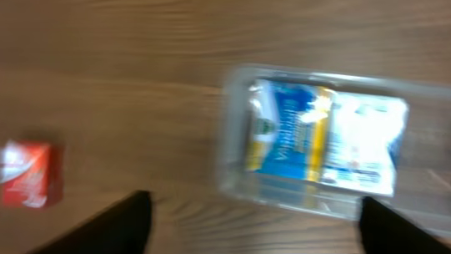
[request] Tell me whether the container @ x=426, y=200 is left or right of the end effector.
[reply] Right
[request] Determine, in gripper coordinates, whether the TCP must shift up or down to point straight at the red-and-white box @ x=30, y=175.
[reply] Down
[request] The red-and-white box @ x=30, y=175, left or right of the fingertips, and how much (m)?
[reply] 0.314 meters to the left
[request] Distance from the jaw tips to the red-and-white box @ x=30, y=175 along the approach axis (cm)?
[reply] About 22.6 centimeters
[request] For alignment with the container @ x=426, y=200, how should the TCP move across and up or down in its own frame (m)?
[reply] 0.215 meters to the right, 0.176 meters down
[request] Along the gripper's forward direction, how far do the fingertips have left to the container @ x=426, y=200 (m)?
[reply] About 0.180 meters
